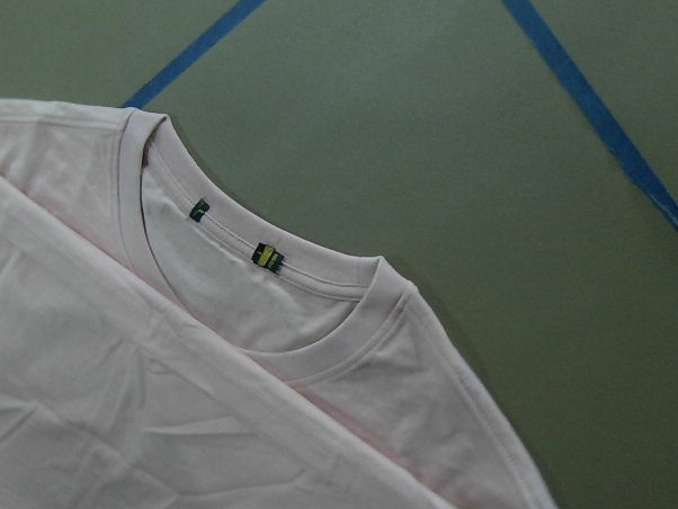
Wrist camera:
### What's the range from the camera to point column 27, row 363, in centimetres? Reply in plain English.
Point column 27, row 363 is at a depth of 33.7 centimetres.

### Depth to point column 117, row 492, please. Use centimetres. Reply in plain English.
The distance from the camera to point column 117, row 492 is 32.2 centimetres.

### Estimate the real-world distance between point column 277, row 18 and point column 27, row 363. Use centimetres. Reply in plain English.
The direct distance between point column 277, row 18 and point column 27, row 363 works out to 26.5 centimetres.

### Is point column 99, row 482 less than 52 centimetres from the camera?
yes

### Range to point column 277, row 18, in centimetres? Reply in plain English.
The range from the camera to point column 277, row 18 is 28.3 centimetres.

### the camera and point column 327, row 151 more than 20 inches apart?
no

